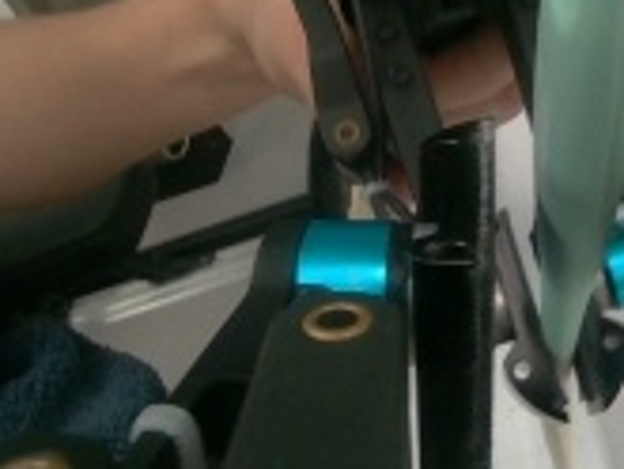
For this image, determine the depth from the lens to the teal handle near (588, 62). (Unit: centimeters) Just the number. 8.1
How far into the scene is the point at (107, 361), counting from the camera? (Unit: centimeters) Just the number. 45.9
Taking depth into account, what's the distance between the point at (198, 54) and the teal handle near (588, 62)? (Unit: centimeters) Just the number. 25.0
